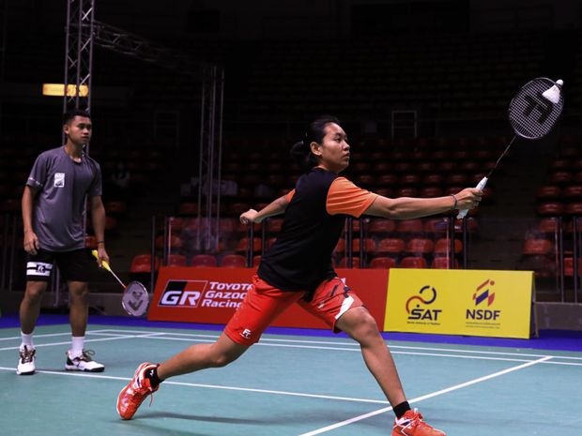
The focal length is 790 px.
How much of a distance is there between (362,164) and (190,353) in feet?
47.3

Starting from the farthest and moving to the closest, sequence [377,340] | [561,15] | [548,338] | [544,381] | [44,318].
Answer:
[561,15] → [44,318] → [548,338] → [544,381] → [377,340]

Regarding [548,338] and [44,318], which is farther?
[44,318]

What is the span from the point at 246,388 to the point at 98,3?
2226cm

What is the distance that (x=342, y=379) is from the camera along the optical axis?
627 cm

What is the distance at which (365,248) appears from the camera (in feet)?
39.2

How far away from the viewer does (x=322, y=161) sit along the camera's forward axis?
4346 mm

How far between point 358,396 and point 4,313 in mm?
9034

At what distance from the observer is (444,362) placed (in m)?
7.46

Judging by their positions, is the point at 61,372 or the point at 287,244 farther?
the point at 61,372

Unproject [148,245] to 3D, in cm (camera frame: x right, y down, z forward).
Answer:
(-280, 54, 1548)

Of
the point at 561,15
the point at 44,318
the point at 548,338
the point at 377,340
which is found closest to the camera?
the point at 377,340

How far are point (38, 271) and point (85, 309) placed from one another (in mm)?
514

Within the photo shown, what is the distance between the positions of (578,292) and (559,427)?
289 inches

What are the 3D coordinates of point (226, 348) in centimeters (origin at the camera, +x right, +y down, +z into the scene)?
(-35, 71, 429)

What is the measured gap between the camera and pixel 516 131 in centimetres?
486

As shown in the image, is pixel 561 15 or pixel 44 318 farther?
pixel 561 15

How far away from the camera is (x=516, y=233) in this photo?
11.3m

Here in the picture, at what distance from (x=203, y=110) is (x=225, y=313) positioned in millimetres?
5833

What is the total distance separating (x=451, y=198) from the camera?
3.87m

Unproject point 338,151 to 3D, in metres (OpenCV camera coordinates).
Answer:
(0.26, -0.36, 4.27)

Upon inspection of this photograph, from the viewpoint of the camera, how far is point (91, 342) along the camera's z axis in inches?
345

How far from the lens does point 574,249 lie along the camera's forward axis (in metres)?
11.2
